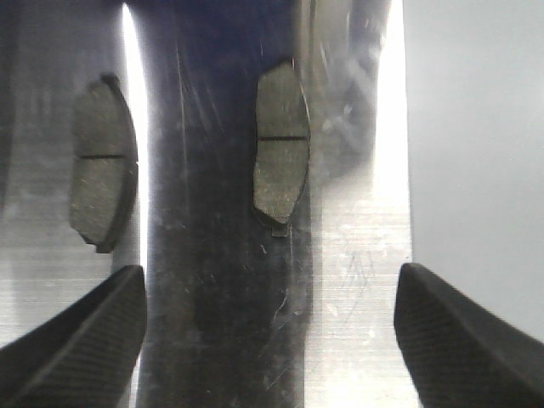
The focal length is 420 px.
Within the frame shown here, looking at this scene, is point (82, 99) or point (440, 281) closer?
point (440, 281)

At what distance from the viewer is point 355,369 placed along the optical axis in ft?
0.810

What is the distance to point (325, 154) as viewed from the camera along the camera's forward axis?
25.3 centimetres

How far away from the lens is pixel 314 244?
0.251 m

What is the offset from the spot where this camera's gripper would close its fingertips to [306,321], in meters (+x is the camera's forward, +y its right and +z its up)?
(0.128, 0.020, -0.047)

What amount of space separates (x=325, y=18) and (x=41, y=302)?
0.802 ft

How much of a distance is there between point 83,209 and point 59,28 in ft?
0.386

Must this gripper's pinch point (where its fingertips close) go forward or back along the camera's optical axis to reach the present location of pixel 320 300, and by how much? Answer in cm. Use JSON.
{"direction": "forward", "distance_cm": 12.8}

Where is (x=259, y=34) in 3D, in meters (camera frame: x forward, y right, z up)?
(0.267, -0.008, 0.099)

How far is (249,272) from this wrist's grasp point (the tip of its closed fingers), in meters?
0.134

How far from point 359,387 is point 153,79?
22.2cm

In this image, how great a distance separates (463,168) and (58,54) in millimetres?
865

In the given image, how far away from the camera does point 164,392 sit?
249 mm

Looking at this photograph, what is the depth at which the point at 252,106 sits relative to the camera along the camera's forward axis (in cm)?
26.0

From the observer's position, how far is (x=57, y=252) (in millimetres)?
253

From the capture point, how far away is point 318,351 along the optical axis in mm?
246

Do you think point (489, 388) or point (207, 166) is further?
point (207, 166)

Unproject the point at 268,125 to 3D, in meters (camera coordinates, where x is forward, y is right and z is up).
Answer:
(0.256, -0.002, 0.040)

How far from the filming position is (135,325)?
0.104 metres

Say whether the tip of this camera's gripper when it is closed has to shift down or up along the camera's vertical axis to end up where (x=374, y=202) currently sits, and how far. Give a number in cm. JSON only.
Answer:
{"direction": "up", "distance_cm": 2.3}

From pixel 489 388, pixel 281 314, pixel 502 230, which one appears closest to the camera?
pixel 489 388

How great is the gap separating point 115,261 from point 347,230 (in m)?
0.139

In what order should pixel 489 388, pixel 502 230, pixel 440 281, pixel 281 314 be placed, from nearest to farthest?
pixel 489 388, pixel 440 281, pixel 281 314, pixel 502 230

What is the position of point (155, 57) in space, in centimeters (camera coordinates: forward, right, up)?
(26.5, -7.3, 8.4)

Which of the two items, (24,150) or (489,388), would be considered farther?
(24,150)

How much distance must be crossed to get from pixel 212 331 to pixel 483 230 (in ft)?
2.725

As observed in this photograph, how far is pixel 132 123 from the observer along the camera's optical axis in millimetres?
257
